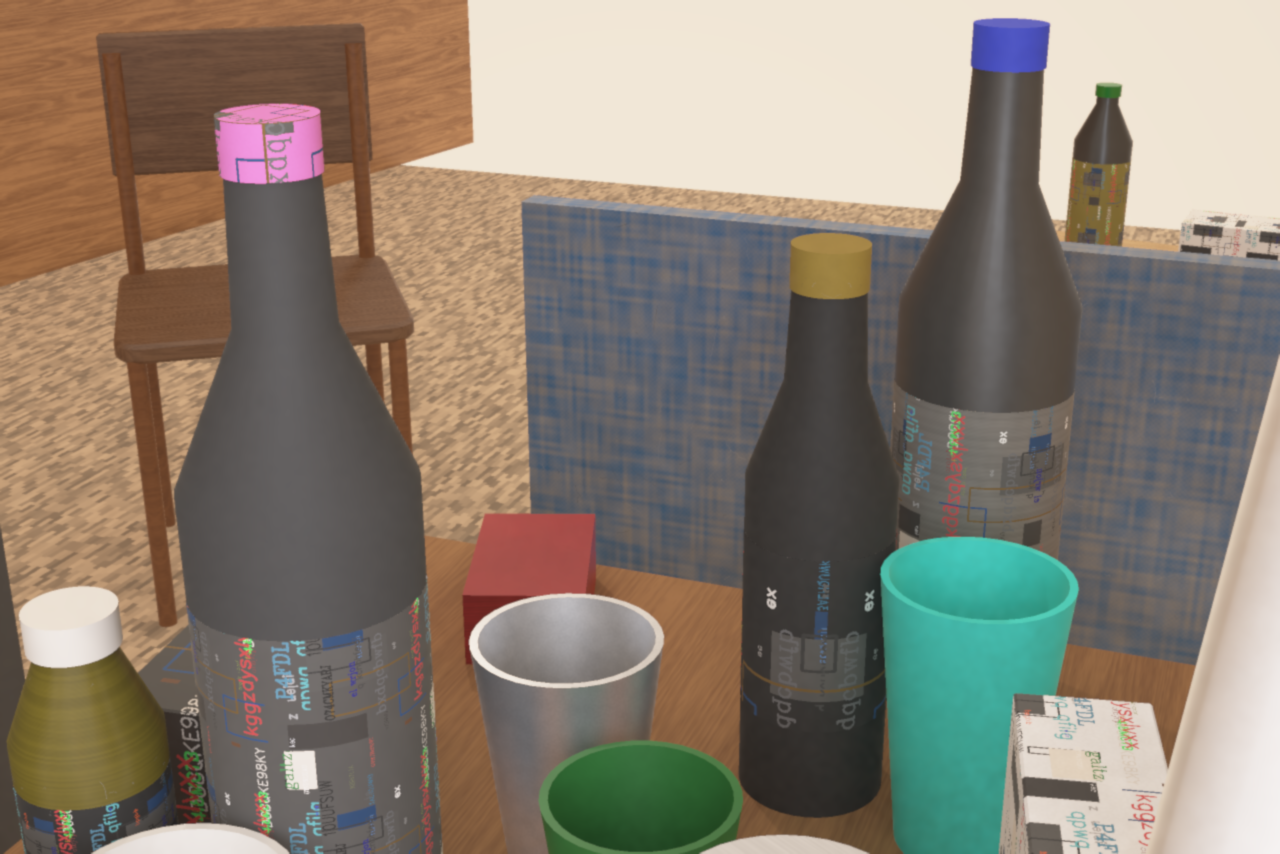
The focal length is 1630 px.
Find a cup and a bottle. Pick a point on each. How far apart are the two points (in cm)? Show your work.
Cup: pixel (964, 679), depth ≈ 58.3 cm
Bottle: pixel (303, 537), depth ≈ 47.7 cm
Difference across the image ≈ 22.2 cm
Depth difference = 58.3 - 47.7 = 10.6 cm
Total distance = sqrt(difference across the image^2 + depth difference^2) = sqrt(22.2^2 + 10.6^2) = 24.6 cm
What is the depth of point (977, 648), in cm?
57.6
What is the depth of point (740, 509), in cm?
105.8
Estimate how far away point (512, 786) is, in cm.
60.7
